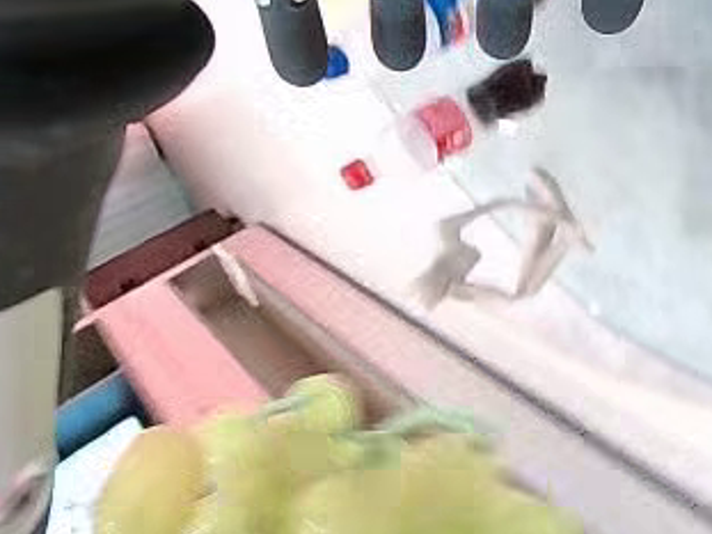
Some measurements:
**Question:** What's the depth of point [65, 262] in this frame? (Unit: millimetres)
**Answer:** About 65 mm.

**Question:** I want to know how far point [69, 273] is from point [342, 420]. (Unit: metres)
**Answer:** About 0.082 m.

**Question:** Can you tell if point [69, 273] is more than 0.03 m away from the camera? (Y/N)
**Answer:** Y.

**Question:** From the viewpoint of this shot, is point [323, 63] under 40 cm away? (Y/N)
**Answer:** Y.

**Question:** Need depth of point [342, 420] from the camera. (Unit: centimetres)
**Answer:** About 14.1 cm.

